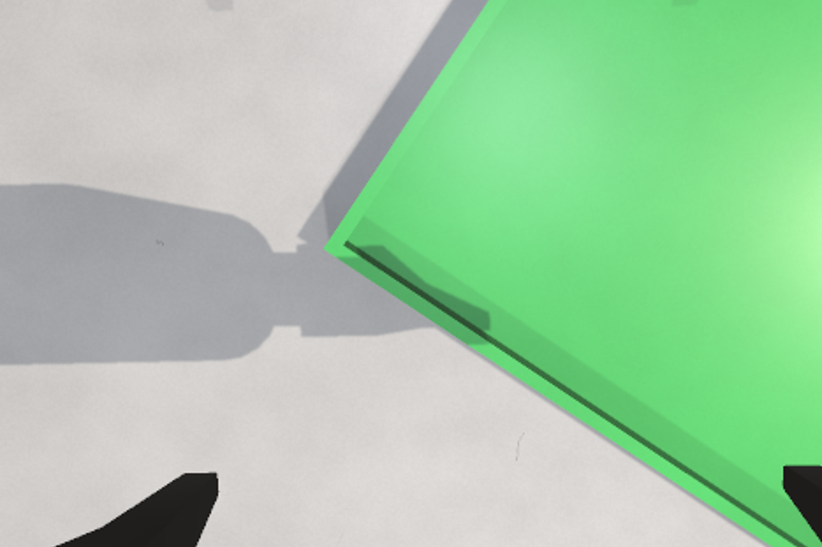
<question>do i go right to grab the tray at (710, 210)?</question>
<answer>yes</answer>
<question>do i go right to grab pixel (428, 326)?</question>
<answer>no</answer>
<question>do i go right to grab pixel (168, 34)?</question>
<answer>no</answer>
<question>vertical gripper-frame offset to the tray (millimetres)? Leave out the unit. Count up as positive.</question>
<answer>42</answer>
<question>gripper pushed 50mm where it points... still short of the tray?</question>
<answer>yes</answer>
